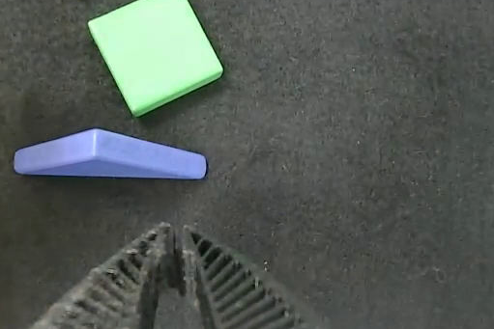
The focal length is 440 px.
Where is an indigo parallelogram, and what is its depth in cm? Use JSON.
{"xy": [109, 154], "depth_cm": 13.0}
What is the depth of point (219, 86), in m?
0.168
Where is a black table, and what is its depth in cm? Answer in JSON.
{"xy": [371, 148], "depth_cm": 17.0}
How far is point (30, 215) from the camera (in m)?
0.158
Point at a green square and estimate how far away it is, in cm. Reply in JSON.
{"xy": [155, 47], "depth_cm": 15.6}
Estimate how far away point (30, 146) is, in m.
0.160
